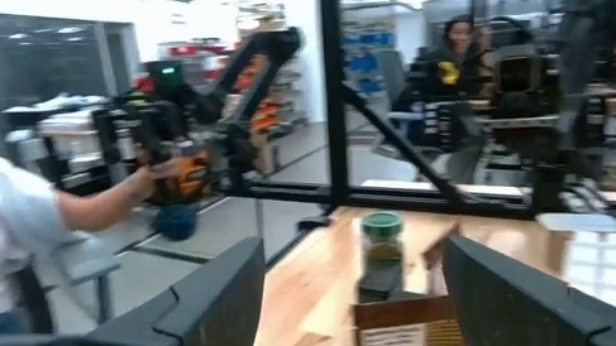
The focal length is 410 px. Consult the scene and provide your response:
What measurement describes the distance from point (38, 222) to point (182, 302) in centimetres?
74.9

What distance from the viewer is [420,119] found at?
7.949 feet

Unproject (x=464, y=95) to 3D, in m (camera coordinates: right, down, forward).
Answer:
(0.183, -0.090, 0.474)

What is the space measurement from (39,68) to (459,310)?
13.925ft

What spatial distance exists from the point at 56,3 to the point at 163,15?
96.1 centimetres

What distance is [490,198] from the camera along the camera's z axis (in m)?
0.70

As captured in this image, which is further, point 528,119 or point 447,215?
point 447,215

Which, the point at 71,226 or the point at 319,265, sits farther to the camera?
the point at 71,226

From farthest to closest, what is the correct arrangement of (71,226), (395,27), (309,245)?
1. (395,27)
2. (71,226)
3. (309,245)

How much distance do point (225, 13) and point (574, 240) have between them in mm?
4847

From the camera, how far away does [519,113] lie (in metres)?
0.45

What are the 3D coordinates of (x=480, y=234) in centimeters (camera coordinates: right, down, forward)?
(26.7, 9.5, 62.3)

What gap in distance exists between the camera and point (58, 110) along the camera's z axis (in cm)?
318.4

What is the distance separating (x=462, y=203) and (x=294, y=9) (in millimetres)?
4429

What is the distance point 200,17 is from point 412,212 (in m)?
4.41

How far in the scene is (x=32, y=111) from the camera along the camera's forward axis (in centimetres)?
308.4

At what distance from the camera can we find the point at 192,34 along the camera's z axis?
450.0 cm

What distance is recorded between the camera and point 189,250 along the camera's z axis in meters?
2.47

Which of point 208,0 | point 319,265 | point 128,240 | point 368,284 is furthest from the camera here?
point 208,0

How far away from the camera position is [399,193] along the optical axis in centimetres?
79.1

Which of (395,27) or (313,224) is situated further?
(395,27)

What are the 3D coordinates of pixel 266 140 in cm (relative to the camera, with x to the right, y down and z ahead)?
(-42.3, -32.7, 423.5)

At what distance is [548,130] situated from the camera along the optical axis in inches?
17.19
